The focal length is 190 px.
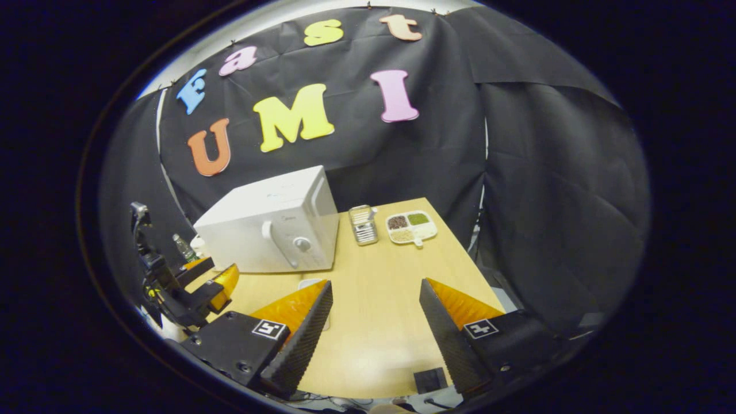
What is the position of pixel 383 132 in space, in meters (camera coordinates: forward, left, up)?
(0.732, -0.055, 0.388)

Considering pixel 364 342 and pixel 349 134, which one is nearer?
pixel 364 342

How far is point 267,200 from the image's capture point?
42.7cm

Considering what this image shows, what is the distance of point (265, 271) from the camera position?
49.4 cm

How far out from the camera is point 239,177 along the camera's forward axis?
2.502 feet

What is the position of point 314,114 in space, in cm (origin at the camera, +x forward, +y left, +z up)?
(68.8, 25.3, 48.9)

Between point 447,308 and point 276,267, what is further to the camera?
point 276,267

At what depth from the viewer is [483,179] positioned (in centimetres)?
86.5

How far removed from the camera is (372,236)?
59.7 cm

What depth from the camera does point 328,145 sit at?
76.2cm

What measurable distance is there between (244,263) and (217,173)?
2.143 feet

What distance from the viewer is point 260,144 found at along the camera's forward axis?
715 mm

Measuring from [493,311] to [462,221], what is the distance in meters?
1.05

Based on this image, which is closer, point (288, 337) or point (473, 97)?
point (288, 337)

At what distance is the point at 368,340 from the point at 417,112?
92.3 centimetres

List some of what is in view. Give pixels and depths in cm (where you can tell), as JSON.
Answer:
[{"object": "table", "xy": [379, 328], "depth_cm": 32.2}, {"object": "microwave", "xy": [269, 230], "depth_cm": 37.8}, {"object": "small black square", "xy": [430, 379]}]

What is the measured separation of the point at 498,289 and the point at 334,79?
5.512 ft

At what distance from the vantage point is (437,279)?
1.360ft
